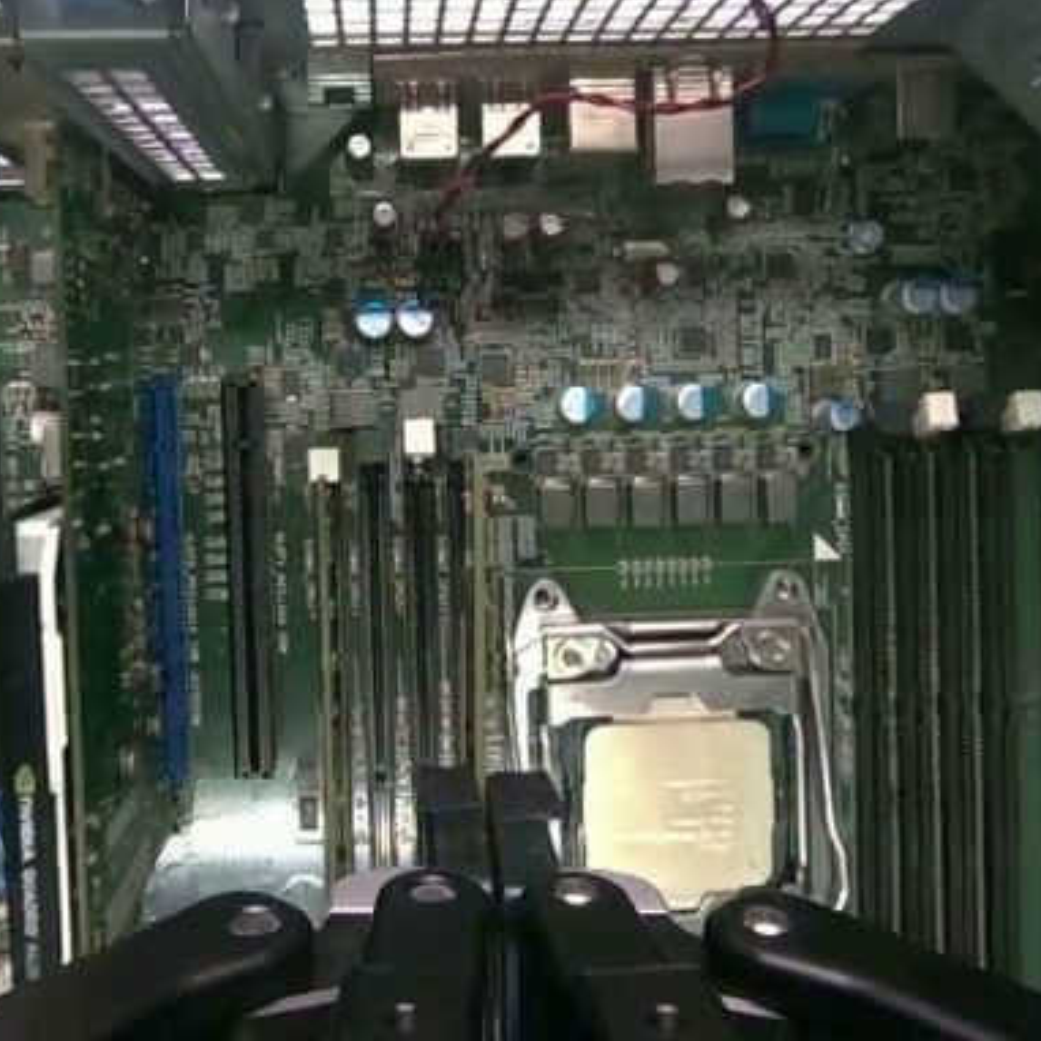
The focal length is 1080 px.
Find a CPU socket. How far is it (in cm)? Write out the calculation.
Pixel: (669, 786)
Edge pixels: (518, 755), (828, 732)
Apparent size = √((828 − 518)² + (755 − 732)²) = 311 px
Physical size ≈ 7.2 cm
Distance from the camera = focal length × physical size / apparent size = 1080 × 7.2 / 311 = 25.0 cm
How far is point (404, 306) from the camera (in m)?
0.240
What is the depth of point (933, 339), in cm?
25.2
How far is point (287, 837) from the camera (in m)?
0.248
